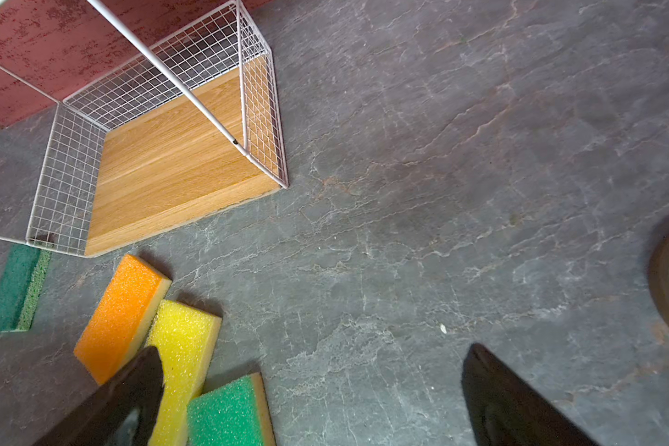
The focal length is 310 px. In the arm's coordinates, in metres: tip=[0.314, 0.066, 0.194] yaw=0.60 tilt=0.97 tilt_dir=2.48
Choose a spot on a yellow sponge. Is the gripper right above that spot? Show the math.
Yellow sponge: at (182, 336)
Going straight down, the gripper lands at: (397, 351)
Gap right in the picture ~ -0.200 m
Gap up in the picture ~ 0.013 m
Picture right, in the arm's axes = (cos(yaw), sin(yaw)) = (cos(0.60), sin(0.60)) = (0.825, 0.565)
Picture up, in the arm's axes = (-sin(yaw), cos(yaw)) = (-0.565, 0.825)
Move = gap right * picture right + gap up * picture up = -0.200 * (0.825, 0.565) + 0.013 * (-0.565, 0.825) = (-0.172, -0.102) m
New position = tip + move = (0.314, 0.066) + (-0.172, -0.102) = (0.142, -0.036) m
Length of the move = sqrt((-0.172)**2 + (-0.102)**2) = 0.200 m
Lined up (within 0.02 m)? 0.200 >= 0.02, so no
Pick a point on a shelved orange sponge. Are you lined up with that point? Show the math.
Shelved orange sponge: at (115, 332)
Going straight down, the gripper lands at: (397, 351)
Gap right in the picture ~ -0.296 m
Gap up in the picture ~ 0.019 m
Picture right, in the arm's axes = (cos(yaw), sin(yaw)) = (cos(0.60), sin(0.60)) = (0.825, 0.565)
Picture up, in the arm's axes = (-sin(yaw), cos(yaw)) = (-0.565, 0.825)
Move = gap right * picture right + gap up * picture up = -0.296 * (0.825, 0.565) + 0.019 * (-0.565, 0.825) = (-0.255, -0.152) m
New position = tip + move = (0.314, 0.066) + (-0.255, -0.152) = (0.059, -0.086) m
Length of the move = sqrt((-0.255)**2 + (-0.152)**2) = 0.297 m
Lined up (within 0.02 m)? 0.297 >= 0.02, so no
